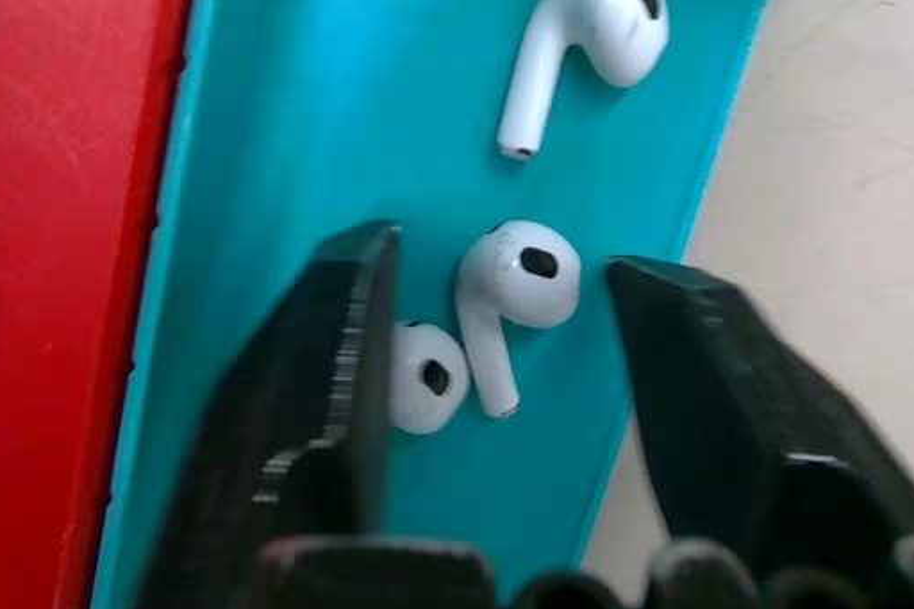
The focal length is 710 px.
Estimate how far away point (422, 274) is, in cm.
10.7
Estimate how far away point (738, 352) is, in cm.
7.3
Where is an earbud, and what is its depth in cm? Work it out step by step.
Position in the image: (520, 272)
Edges: (471, 367), (551, 229)
Span in the image = sqrt((551 - 471)^2 + (367 - 229)^2) = 160 px
Actual span: about 2.4 cm
Depth = focal length * actual span / span in the image = 710 * 2.4 / 160 = 10.7 cm
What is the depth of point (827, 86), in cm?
11.3
